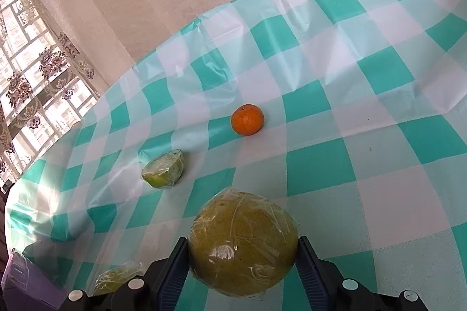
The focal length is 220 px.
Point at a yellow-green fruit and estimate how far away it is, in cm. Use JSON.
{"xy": [242, 238], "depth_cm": 9.8}
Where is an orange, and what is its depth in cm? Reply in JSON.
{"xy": [248, 119], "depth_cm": 24.2}
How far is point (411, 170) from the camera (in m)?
0.12
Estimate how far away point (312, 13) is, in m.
0.21
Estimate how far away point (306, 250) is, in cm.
10.2
